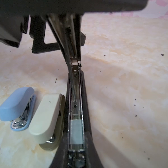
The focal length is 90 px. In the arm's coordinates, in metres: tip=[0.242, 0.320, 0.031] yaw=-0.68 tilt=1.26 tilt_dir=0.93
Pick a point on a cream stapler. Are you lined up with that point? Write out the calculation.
Cream stapler: at (46, 116)
Where the gripper would land if lowered vertically: (74, 137)
Error right in the image ≈ -0.029 m
Error up in the image ≈ 0.018 m
Image right, in the arm's axes = (cos(yaw), sin(yaw)) = (cos(-0.68), sin(-0.68)) = (0.778, -0.629)
Image up, in the arm's axes = (-sin(yaw), cos(yaw)) = (0.629, 0.778)
Move = error right × image right + error up × image up = -0.029 × (0.778, -0.629) + 0.018 × (0.629, 0.778) = (-0.011, 0.032) m
New position = tip + move = (0.242, 0.320) + (-0.011, 0.032) = (0.231, 0.352) m
Distance to move = √((-0.011)² + 0.032²) = 0.034 m
Lined up (within 0.02 m)? 0.034 ≥ 0.02, so no
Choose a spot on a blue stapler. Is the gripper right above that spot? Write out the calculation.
Blue stapler: at (17, 106)
Where the gripper would land if lowered vertically: (74, 137)
Error right in the image ≈ -0.072 m
Error up in the image ≈ 0.035 m
Image right, in the arm's axes = (cos(yaw), sin(yaw)) = (cos(-0.68), sin(-0.68)) = (0.778, -0.629)
Image up, in the arm's axes = (-sin(yaw), cos(yaw)) = (0.629, 0.778)
Move = error right × image right + error up × image up = -0.072 × (0.778, -0.629) + 0.035 × (0.629, 0.778) = (-0.034, 0.073) m
New position = tip + move = (0.242, 0.320) + (-0.034, 0.073) = (0.208, 0.393) m
Distance to move = √((-0.034)² + 0.073²) = 0.081 m
Lined up (within 0.02 m)? 0.081 ≥ 0.02, so no
